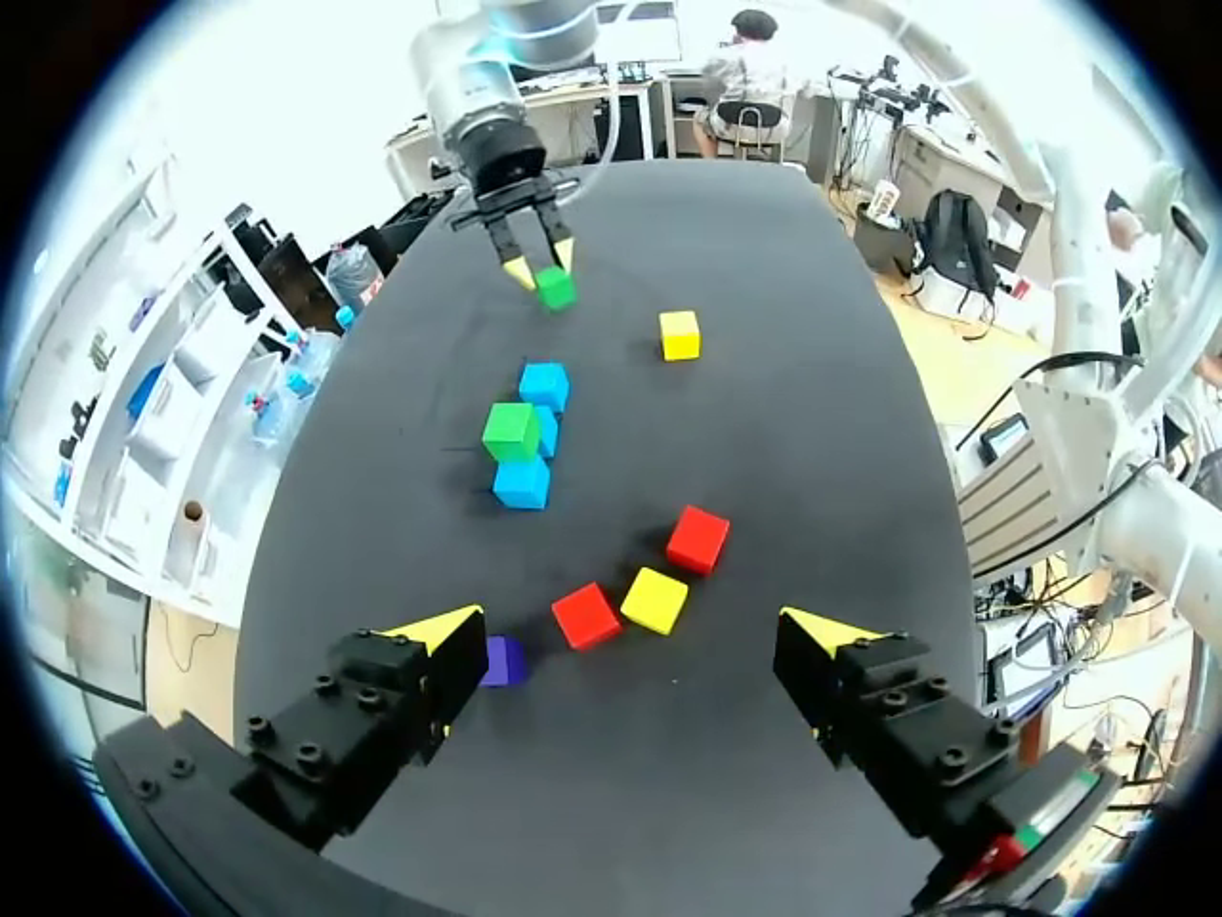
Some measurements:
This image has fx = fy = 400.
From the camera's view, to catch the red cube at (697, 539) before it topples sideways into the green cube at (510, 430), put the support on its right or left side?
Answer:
Left.
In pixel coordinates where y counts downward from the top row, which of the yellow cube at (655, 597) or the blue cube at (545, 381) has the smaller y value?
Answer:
The blue cube.
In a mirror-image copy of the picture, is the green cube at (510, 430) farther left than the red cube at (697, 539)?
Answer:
No.
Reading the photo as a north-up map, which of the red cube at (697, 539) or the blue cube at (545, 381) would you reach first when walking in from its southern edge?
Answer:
The red cube.
